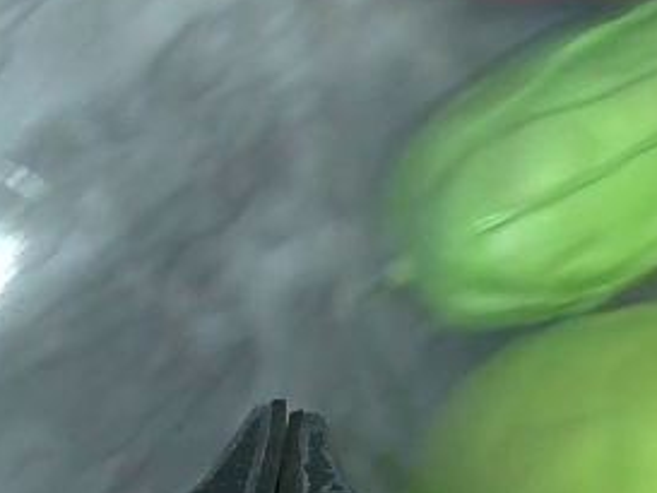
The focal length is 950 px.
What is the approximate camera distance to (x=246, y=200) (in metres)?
0.18

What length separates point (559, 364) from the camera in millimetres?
138

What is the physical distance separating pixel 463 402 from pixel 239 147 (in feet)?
0.21

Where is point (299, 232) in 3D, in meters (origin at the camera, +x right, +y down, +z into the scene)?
(-0.005, -0.002, 0.178)

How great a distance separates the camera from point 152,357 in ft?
0.57

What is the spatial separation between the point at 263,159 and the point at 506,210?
5.2cm

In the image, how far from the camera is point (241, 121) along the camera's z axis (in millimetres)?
175

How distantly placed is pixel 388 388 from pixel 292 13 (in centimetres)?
7.3

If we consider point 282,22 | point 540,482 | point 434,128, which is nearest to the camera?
point 540,482

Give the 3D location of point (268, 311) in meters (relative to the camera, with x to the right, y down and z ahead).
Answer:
(-0.011, 0.012, 0.177)

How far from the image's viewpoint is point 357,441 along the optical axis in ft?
0.60

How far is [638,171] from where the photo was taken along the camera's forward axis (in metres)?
0.14

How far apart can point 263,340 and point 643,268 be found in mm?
70

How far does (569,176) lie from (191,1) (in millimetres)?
75

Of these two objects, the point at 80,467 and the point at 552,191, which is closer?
the point at 552,191

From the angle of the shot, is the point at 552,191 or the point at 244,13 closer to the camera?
the point at 552,191

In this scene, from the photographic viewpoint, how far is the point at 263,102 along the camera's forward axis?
0.18 m

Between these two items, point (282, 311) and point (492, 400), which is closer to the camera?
point (492, 400)

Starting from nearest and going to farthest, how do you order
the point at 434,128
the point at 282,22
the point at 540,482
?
1. the point at 540,482
2. the point at 434,128
3. the point at 282,22

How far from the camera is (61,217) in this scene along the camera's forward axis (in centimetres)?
16.8

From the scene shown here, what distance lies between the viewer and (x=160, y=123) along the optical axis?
0.562ft

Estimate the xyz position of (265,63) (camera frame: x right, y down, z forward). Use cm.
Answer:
(-1.1, -3.3, 17.6)

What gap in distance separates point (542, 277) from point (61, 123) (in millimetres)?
87
